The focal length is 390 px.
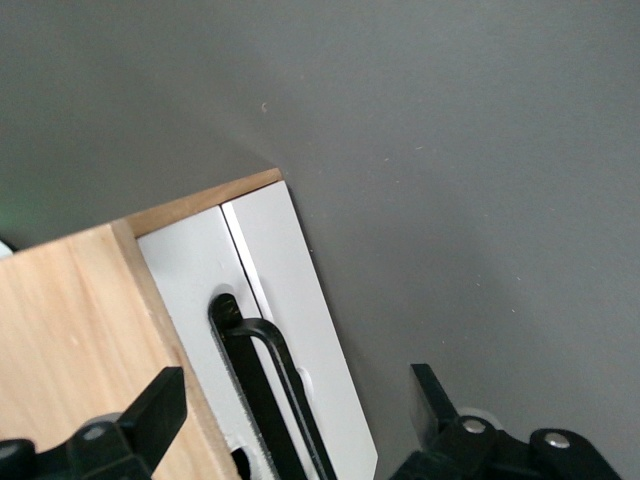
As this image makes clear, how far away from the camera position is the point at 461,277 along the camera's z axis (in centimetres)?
35.8

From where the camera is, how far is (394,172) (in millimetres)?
347

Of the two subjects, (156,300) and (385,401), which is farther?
(385,401)

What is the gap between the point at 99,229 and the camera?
7.42 inches

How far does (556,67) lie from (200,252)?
0.290m

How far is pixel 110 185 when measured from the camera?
0.443m

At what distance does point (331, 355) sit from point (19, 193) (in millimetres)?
446

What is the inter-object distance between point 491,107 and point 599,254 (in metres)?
0.151

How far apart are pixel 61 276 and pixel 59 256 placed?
0.012 meters

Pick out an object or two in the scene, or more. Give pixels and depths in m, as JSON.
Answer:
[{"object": "handle", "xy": [267, 385], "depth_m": 0.269}]

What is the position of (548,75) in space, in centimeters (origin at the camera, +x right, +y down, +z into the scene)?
(17.1, -12.8, 29.1)

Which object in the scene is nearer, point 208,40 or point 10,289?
point 10,289

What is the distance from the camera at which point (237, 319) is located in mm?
255

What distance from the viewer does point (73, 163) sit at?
1.473ft

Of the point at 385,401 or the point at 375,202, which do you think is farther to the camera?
the point at 385,401

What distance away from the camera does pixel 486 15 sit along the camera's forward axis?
291mm

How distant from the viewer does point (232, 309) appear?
0.254 m

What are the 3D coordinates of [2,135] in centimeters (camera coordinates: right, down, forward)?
(-38.9, -13.2, 46.7)
